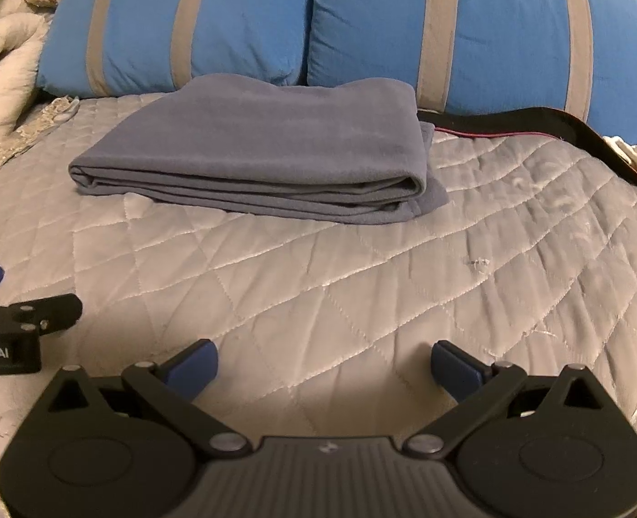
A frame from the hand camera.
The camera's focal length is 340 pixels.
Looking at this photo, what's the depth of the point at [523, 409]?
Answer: 7.4 centimeters
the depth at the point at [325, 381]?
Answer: 13.6 centimeters
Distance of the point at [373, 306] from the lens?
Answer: 16.7 centimeters
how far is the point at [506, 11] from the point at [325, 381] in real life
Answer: 49.7 centimeters
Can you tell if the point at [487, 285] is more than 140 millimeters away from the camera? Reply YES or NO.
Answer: YES
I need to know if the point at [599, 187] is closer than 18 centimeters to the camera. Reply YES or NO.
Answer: NO
